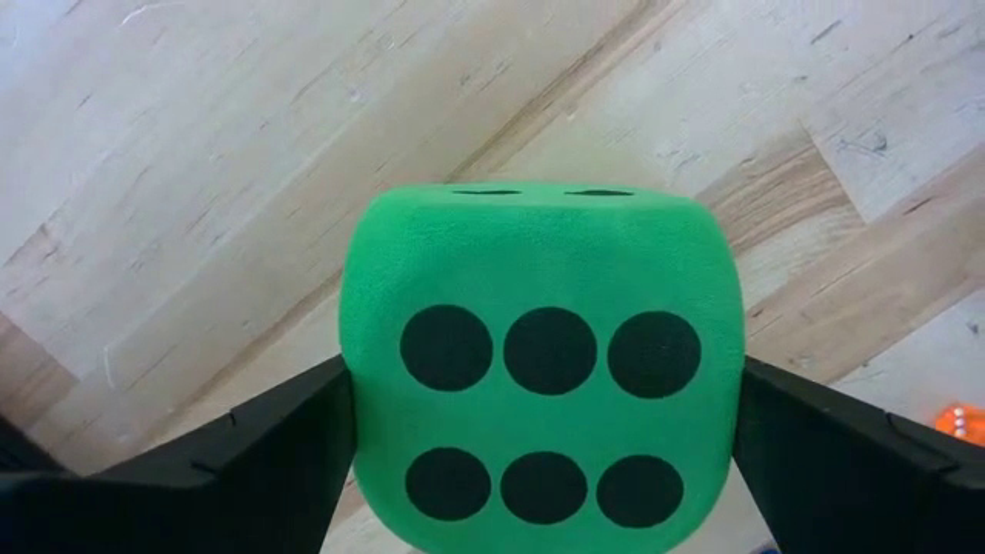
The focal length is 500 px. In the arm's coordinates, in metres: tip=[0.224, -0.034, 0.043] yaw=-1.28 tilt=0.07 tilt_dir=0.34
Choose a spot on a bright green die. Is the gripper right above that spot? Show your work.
Bright green die: pixel (540, 383)
Spot straight below the gripper: (542, 368)
Gap right in the image ≈ -0.003 m
Gap up in the image ≈ 0.005 m (measured parallel to the ground, though from here the point appears below the landing spot)
Image right, in the arm's axes = (cos(yaw), sin(yaw)) = (cos(-1.28), sin(-1.28)) = (0.287, -0.958)
Image up, in the arm's axes = (-sin(yaw), cos(yaw)) = (0.958, 0.287)
Move = gap right * image right + gap up * image up = -0.003 * (0.287, -0.958) + 0.005 * (0.958, 0.287) = (0.004, 0.004) m
Goal = tip + move = (0.224, -0.034) + (0.004, 0.004) = (0.228, -0.030) m
Distance to move = sqrt(0.004^2 + 0.004^2) = 0.006 m
Lined up (within 0.02 m)? 0.006 < 0.02, so yes
